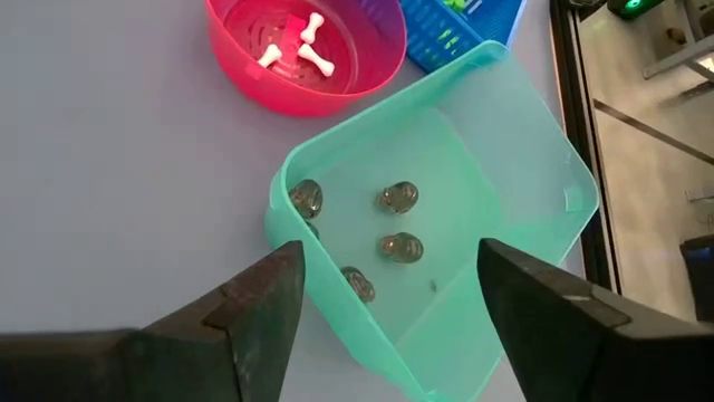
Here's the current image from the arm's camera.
If the hand keeps moving straight where it points, how far until the fingertips are level with the teal bin @ <462, 135>? (Unit: millimetres) Answer: 186 mm
Right or left: which way to slide the gripper toward the blue basket @ <444, 31>? Answer: right
Tell me whether the teal bin @ <462, 135> is left or right of the end effector. Answer: right
Should the end effector go left or right so it's aligned with the small white bone @ <306, 51>? Answer: left
What distance separates the small white bone @ <306, 51> from the camera? (Unit: millimetres) Answer: 228 mm
How far forward must the end effector still travel before its fingertips draw level with the blue basket @ <444, 31>? (Unit: millimetres) Answer: 172 mm
